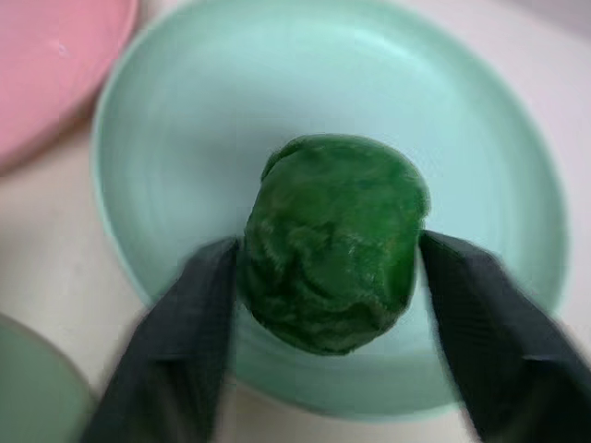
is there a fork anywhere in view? no, none visible
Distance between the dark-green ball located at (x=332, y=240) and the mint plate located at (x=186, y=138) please 0.099 metres.
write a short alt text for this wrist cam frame A dark green, roundish object is between two blurry dark gripper fingers, above a pale mint plate.
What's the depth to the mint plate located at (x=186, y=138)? 0.153 metres.
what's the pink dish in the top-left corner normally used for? serving or holding food
